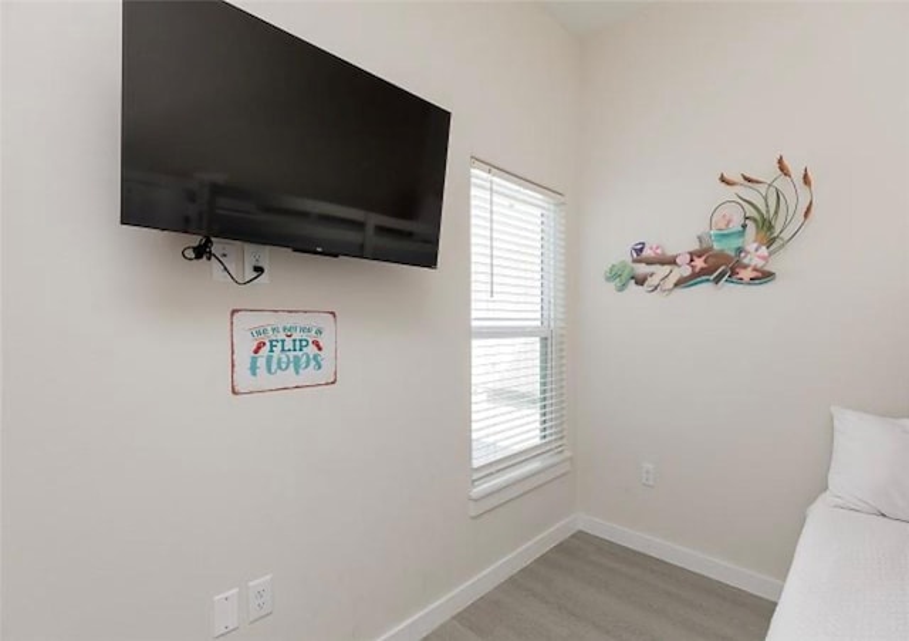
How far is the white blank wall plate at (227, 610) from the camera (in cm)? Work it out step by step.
Opposite edges: (225, 591), (225, 635)
Physical size ≈ 12.5 cm
Size in the image = 635 − 591 = 44 px
Focal length ≈ 470 px
Depth = focal length × physical size / size in the image = 470 × 12.5 / 44 = 133.5 cm
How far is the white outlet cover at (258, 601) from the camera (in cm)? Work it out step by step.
Opposite edges: (259, 578), (260, 619)
Physical size ≈ 12.6 cm
Size in the image = √((260 − 259)² + (619 − 578)²) = 41 px
Depth = focal length × physical size / size in the image = 470 × 12.6 / 41 = 144.4 cm
